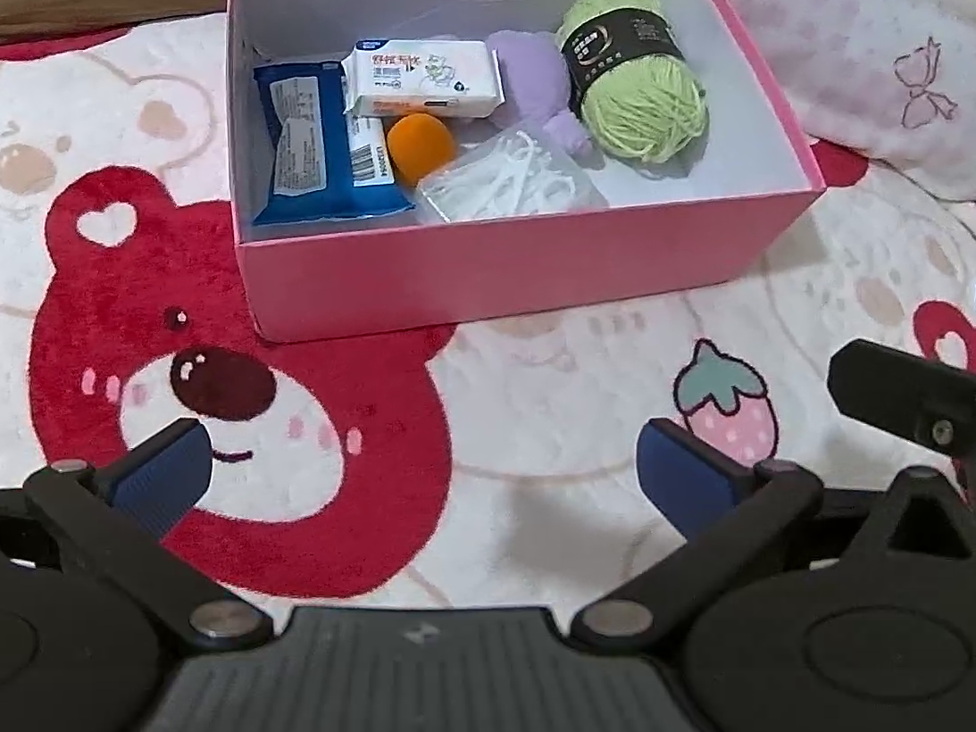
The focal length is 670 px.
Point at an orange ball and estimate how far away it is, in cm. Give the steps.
Location: (420, 148)
Endpoints: (392, 162), (446, 125)
Size in the image = √((446 − 392)² + (162 − 125)²) = 65 px
Actual size ≈ 3.6 cm
Distance from the camera = focal length × actual size / size in the image = 670 × 3.6 / 65 = 37.1 cm
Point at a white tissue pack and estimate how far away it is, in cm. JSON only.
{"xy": [420, 81], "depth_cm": 35.6}
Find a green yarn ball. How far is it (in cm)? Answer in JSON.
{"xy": [643, 103], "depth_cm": 35.6}
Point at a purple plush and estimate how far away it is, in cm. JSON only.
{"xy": [531, 77], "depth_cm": 38.5}
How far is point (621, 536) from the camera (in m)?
0.301
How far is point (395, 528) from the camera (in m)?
0.294
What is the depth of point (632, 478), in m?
0.318
